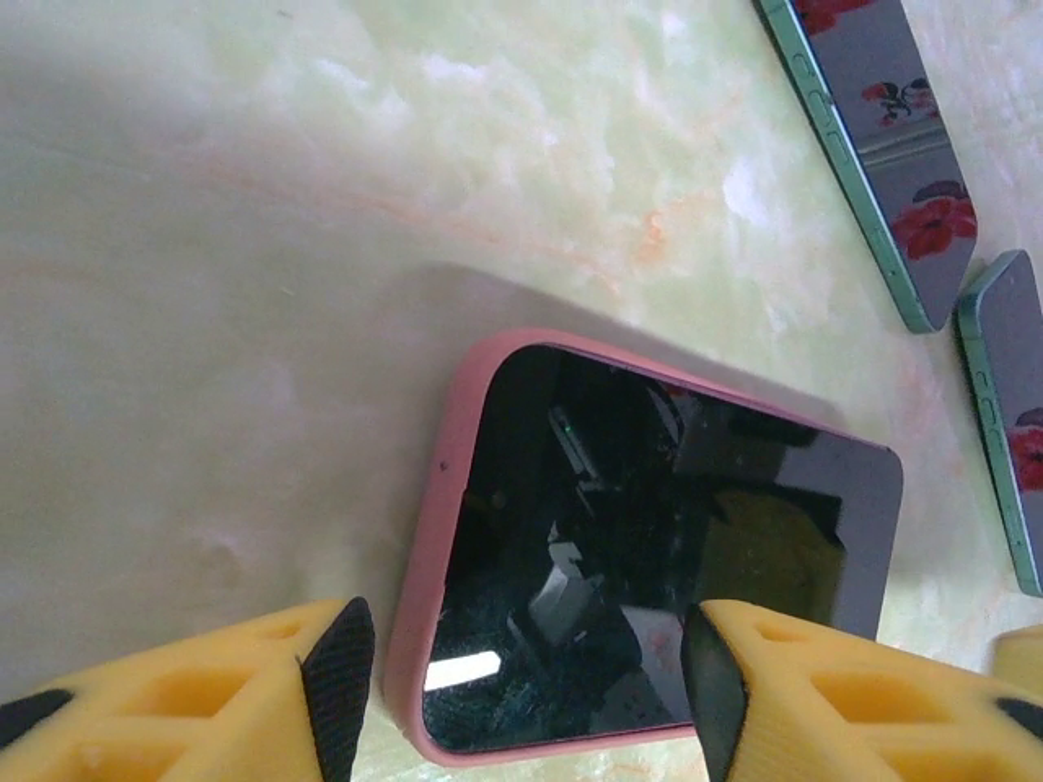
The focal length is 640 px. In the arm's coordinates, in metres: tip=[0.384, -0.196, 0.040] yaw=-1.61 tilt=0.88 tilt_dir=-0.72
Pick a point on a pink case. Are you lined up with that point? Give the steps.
Pink case: at (450, 465)
Going straight down, the gripper lands at: (486, 580)
Offset right in the image ≈ -0.006 m
Offset up in the image ≈ 0.019 m
Image right, in the arm's axes = (cos(yaw), sin(yaw)) = (cos(-1.61), sin(-1.61)) = (-0.039, -0.999)
Image up, in the arm's axes = (-sin(yaw), cos(yaw)) = (0.999, -0.039)
Move = offset right · image right + offset up · image up = -0.006 · (-0.039, -0.999) + 0.019 · (0.999, -0.039) = (0.019, 0.005) m
Goal = tip + move = (0.384, -0.196) + (0.019, 0.005) = (0.403, -0.191) m
Length of the move = √(0.019² + 0.005²) = 0.01965 m
Lined up (within 0.02 m)? 0.01965 < 0.02, so yes
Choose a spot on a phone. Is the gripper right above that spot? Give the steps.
Phone: at (849, 56)
Going straight down, the gripper lands at: (486, 580)
Offset right in the image ≈ 0.130 m
Offset up in the image ≈ 0.148 m
Image right, in the arm's axes = (cos(yaw), sin(yaw)) = (cos(-1.61), sin(-1.61)) = (-0.039, -0.999)
Image up, in the arm's axes = (-sin(yaw), cos(yaw)) = (0.999, -0.039)
Move = offset right · image right + offset up · image up = 0.130 · (-0.039, -0.999) + 0.148 · (0.999, -0.039) = (0.143, -0.136) m
Goal = tip + move = (0.384, -0.196) + (0.143, -0.136) = (0.527, -0.332) m
Length of the move = √(0.143² + (-0.136)²) = 0.197 m
Lined up (within 0.02 m)? 0.197 ≥ 0.02, so no
